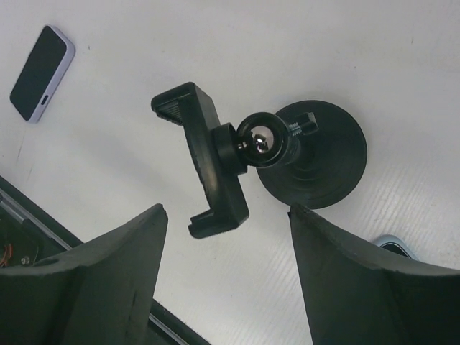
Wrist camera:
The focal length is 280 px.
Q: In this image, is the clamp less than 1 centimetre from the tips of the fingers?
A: no
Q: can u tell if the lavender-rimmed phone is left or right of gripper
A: left
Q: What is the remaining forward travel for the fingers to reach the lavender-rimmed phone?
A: around 32.1 centimetres
